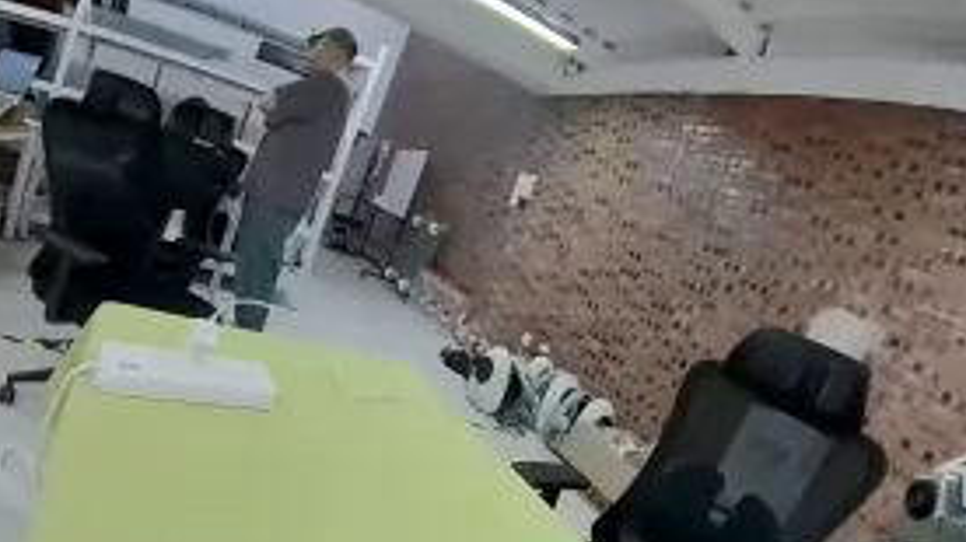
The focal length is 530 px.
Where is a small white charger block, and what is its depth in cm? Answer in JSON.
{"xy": [180, 375], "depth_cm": 61.0}
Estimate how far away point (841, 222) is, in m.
2.10
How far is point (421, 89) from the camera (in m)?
7.26
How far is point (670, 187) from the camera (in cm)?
311.4
